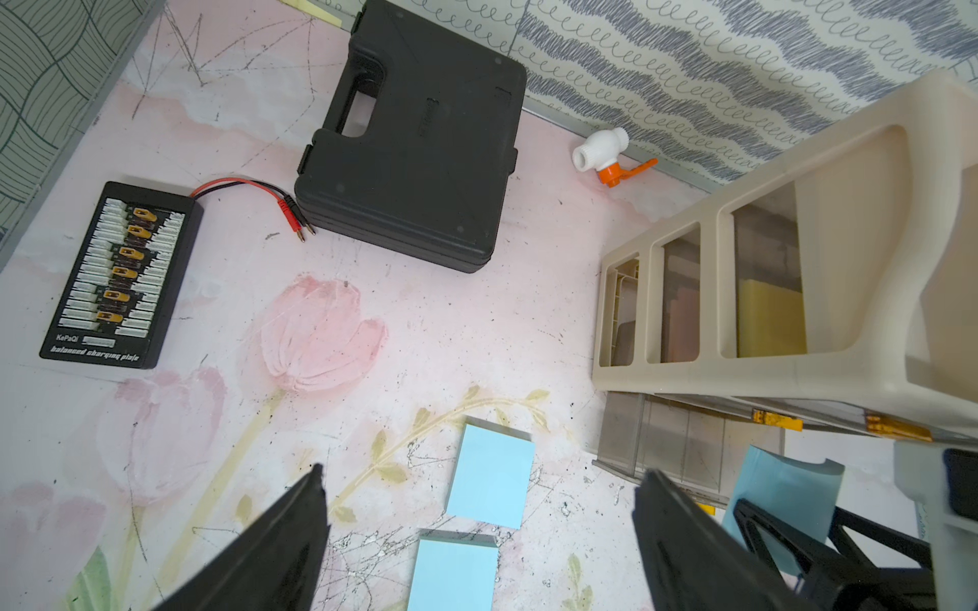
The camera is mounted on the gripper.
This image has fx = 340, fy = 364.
measured fingertip distance to the orange lever (centimetres)	44.1
measured fingertip distance to the black plastic carry case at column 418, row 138 (centimetres)	31.2
